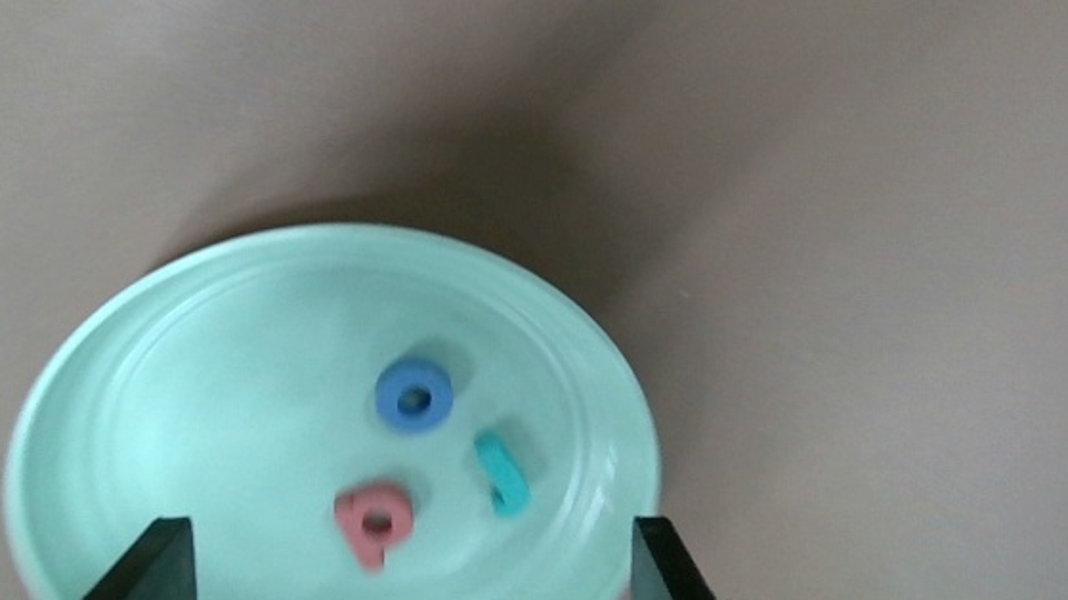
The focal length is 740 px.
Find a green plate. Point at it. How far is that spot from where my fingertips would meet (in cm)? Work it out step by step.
Where the fingertips would meet: at (416, 533), depth ≈ 16.4 cm
Green plate: at (132, 398), depth ≈ 22.5 cm
Forward = object depth - fingertip depth = 22.5 - 16.4 = 6.1 cm
Right of the fingertips ≈ -9.0 cm
Down from the fingertips ≈ -1.8 cm
Straight-line distance = √(forward² + right² + down²) = √(6.1² + (-9.0)² + (-1.8)²) = 11.0 cm
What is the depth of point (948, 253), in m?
0.248
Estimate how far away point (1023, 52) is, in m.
0.223
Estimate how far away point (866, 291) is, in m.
0.250
